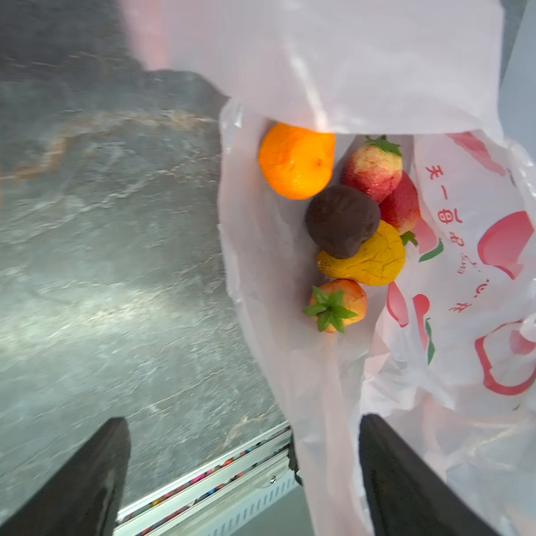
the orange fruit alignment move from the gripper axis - right: 4 centimetres and up: 5 centimetres
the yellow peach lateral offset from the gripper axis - right: 13 centimetres
